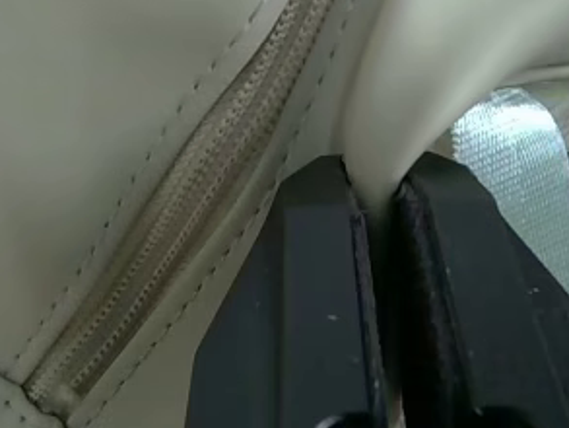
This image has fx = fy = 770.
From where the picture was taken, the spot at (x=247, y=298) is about 7.1 centimeters away.
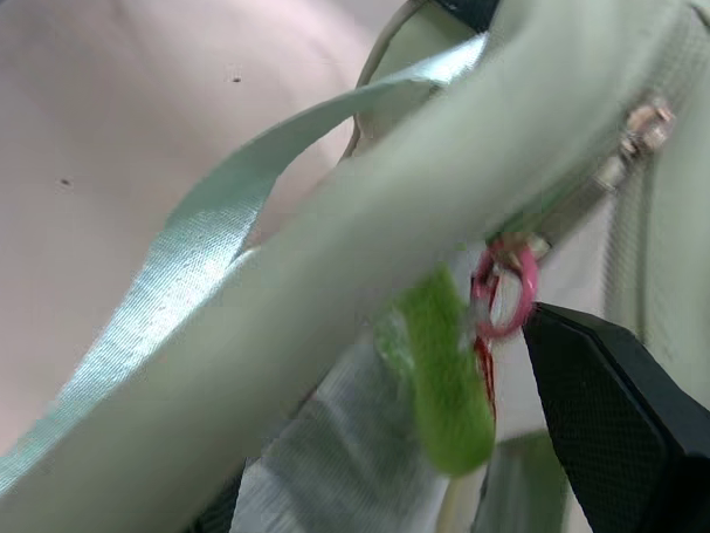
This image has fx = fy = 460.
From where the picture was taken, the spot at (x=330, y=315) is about 7.1 centimeters away.
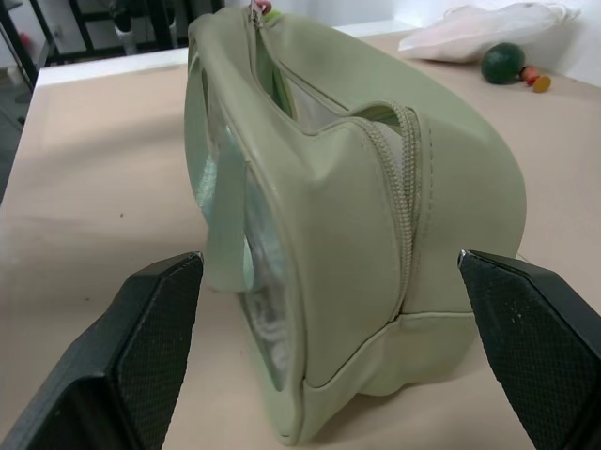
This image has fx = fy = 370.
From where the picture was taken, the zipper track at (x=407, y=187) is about 12.8 centimeters away.
